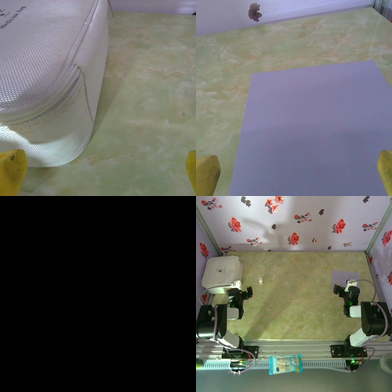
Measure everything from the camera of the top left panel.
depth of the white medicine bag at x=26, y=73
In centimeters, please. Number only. 10.7
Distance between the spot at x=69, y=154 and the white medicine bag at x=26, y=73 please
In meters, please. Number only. 0.086
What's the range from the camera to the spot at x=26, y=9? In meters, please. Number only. 0.185
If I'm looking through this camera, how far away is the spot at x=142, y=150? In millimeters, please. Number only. 164
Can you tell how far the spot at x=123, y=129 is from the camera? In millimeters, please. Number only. 181
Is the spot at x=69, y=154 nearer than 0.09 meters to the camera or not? no
